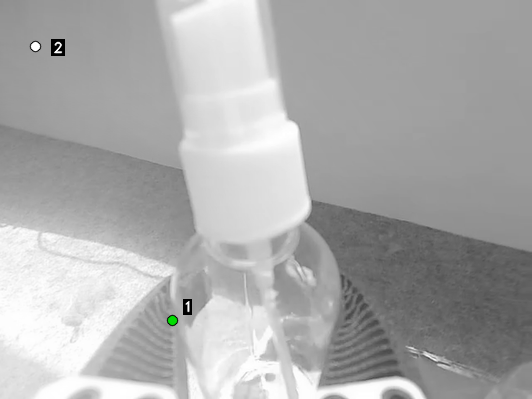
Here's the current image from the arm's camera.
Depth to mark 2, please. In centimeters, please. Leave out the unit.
36.5

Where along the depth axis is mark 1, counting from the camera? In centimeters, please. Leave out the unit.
9.8

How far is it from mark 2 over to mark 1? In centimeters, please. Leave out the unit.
38.3

